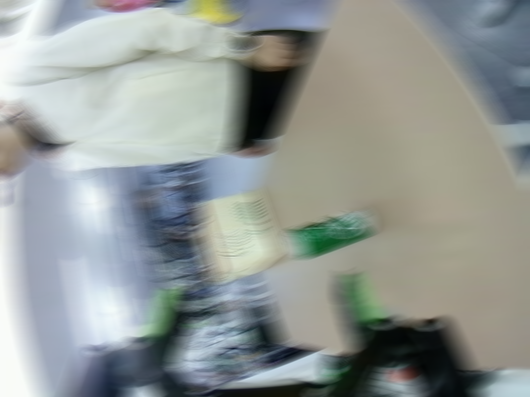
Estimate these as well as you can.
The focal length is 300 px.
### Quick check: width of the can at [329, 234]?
2.0 inches

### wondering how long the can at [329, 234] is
5.6 inches

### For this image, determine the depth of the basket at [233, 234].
38.6 inches

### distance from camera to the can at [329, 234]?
18.2 inches

